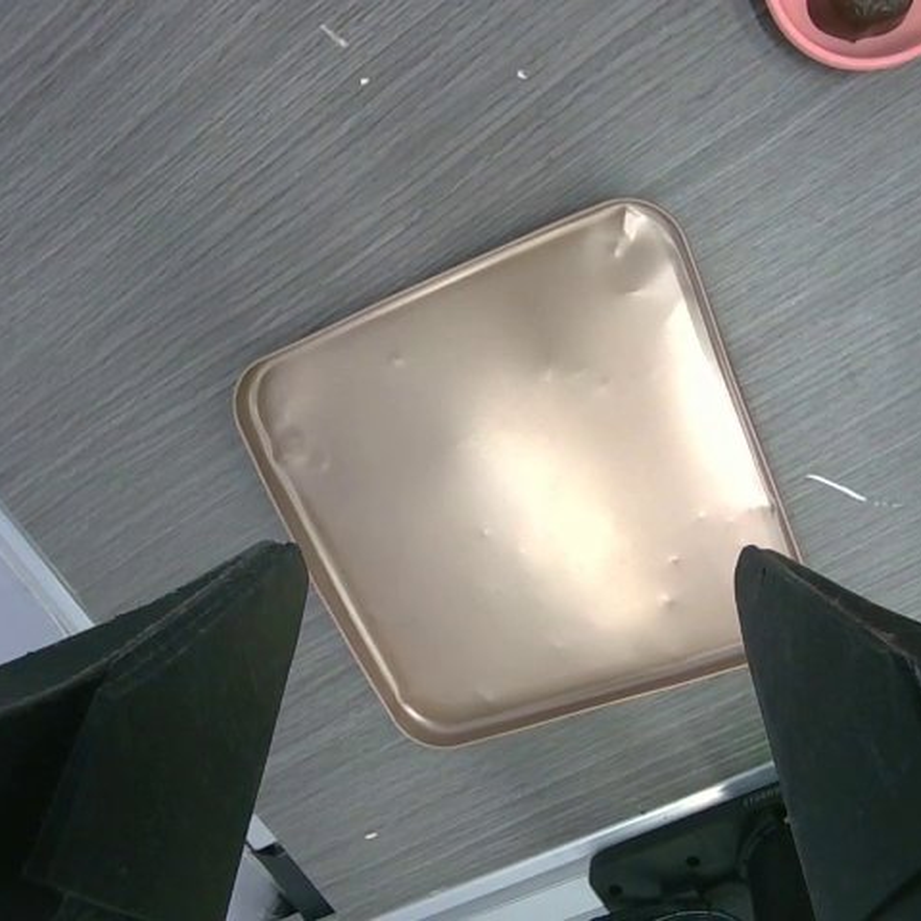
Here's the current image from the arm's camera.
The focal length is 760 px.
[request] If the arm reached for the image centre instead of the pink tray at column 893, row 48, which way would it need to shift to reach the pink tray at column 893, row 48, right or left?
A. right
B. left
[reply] A.
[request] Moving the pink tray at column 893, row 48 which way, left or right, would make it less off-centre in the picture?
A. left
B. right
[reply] A.
